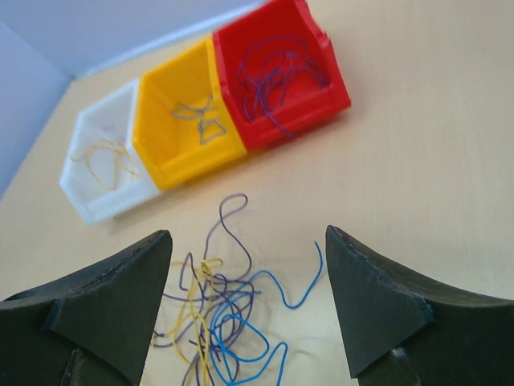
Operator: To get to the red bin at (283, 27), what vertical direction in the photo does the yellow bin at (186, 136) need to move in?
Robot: Up.
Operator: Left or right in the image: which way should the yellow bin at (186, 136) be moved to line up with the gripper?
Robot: Right.
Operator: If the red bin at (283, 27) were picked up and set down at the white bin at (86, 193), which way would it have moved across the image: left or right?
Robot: Left.
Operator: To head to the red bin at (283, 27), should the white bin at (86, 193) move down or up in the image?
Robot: Up.
